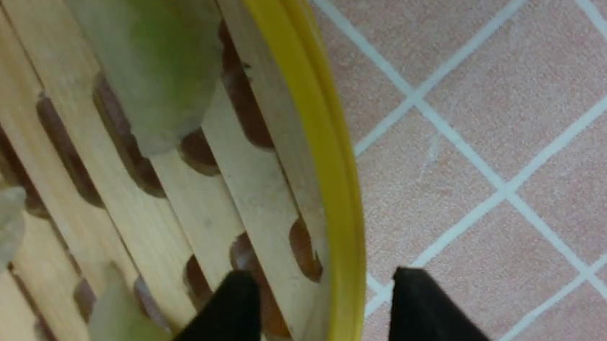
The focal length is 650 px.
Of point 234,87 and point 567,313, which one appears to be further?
point 567,313

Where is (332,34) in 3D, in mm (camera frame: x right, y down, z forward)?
(7, -35, 163)

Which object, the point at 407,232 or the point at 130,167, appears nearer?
the point at 130,167

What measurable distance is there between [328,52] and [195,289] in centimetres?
7.1

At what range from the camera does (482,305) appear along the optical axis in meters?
0.195

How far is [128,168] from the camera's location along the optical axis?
6.21 inches

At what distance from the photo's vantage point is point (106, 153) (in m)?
0.156

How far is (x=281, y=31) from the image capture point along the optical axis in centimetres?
10.9

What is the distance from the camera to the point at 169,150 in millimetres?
153

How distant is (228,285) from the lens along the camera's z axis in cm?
10.9

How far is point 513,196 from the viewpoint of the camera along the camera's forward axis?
0.183 meters

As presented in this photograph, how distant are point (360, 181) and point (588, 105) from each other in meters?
0.065

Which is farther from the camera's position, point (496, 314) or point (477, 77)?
point (496, 314)

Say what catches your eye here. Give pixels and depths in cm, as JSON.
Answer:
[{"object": "steamer", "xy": [299, 51], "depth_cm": 11.1}]

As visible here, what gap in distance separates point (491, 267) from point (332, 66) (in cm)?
7.7

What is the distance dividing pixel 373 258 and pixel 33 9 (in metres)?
0.109

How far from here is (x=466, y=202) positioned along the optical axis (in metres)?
0.183

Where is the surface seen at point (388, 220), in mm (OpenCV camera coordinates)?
(24, 14, 183)
